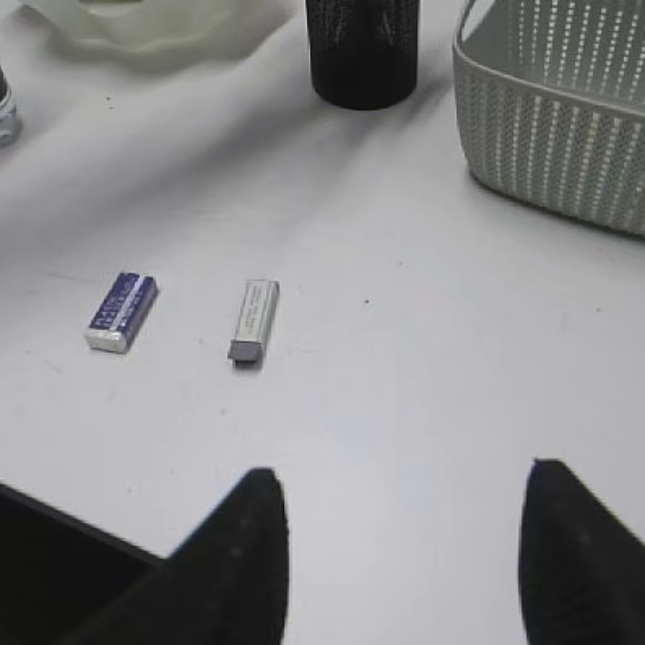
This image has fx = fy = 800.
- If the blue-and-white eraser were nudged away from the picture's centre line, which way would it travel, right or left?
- left
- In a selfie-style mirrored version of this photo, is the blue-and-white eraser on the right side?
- yes
